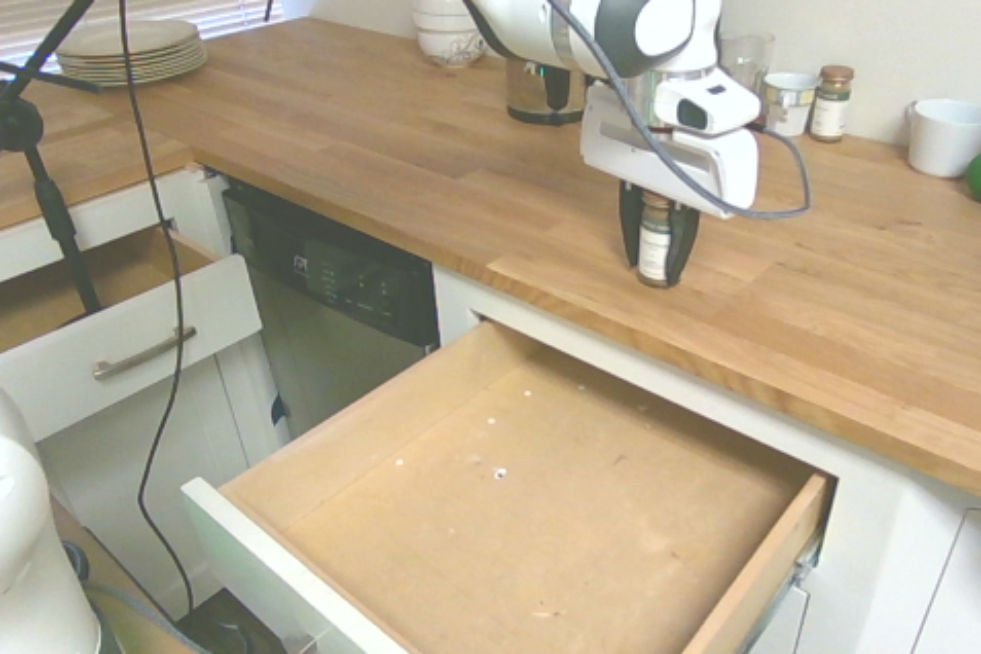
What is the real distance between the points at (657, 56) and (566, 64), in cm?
7.6
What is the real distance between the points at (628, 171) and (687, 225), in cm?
8.0
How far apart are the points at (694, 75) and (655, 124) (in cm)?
5.8
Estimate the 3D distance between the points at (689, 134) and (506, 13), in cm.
18.8
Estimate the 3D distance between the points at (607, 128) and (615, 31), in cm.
20.0
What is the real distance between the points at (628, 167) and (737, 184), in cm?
12.9
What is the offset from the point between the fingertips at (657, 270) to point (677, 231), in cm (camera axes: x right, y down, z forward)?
1.2, -3.6, -5.8
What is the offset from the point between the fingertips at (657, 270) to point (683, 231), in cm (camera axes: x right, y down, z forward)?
1.7, -3.5, -6.2
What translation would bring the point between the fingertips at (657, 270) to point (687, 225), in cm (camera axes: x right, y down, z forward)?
2.1, -4.1, -6.3
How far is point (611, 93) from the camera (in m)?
0.793
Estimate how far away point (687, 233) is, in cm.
78.5
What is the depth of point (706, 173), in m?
0.718
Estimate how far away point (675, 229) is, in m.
0.783
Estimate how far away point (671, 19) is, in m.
0.623
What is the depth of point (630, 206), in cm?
82.0
